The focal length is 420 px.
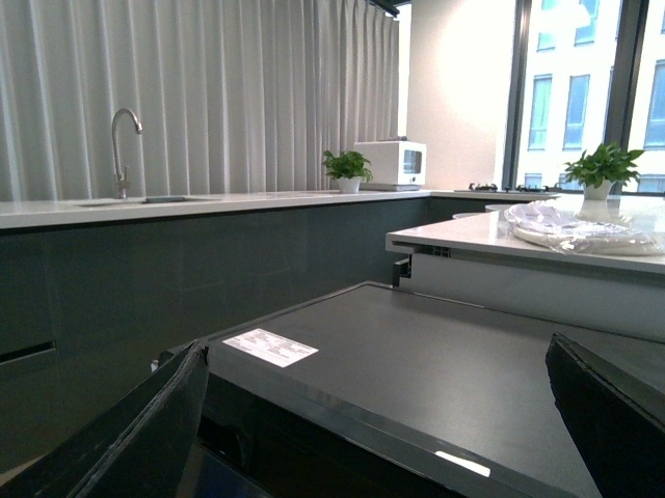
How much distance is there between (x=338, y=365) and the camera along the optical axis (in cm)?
52.0

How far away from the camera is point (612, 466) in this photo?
80mm

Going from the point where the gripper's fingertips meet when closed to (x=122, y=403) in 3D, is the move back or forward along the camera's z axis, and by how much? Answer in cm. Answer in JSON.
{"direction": "back", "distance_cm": 2.4}

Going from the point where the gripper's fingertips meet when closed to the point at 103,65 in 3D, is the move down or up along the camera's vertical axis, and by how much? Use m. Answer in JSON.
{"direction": "up", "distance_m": 0.764}

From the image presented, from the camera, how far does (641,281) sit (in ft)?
2.08

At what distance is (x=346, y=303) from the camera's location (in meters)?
0.77

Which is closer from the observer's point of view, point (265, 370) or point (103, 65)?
point (265, 370)

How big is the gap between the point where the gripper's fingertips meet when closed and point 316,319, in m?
0.59

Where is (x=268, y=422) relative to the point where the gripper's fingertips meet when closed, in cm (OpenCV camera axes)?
(-7.7, 15.8, 33.9)

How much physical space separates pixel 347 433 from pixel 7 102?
5.607ft

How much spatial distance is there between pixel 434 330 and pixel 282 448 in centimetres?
31.3

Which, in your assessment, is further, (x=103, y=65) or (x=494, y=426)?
(x=103, y=65)

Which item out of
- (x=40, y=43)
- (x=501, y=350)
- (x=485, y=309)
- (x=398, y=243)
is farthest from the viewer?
(x=40, y=43)

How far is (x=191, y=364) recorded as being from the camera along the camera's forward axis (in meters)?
0.09

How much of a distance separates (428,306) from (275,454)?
1.371ft

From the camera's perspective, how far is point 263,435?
445 millimetres

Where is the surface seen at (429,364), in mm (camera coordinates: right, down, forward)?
(123, 141, 527)

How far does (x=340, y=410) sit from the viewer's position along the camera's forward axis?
0.42 m

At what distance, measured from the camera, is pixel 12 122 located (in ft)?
4.77

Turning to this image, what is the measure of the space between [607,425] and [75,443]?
0.10m

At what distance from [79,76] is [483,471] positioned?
1.85 metres

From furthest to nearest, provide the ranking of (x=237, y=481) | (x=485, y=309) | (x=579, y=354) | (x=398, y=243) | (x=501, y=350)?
1. (x=398, y=243)
2. (x=485, y=309)
3. (x=501, y=350)
4. (x=237, y=481)
5. (x=579, y=354)

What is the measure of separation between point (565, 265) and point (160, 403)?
0.75 m

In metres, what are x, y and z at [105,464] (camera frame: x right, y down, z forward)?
(-0.035, 0.032, 0.063)

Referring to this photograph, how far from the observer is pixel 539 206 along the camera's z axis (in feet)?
3.06

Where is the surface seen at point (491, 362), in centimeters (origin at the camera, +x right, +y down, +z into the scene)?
(20.7, 14.1, 53.6)

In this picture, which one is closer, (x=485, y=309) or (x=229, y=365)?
(x=229, y=365)
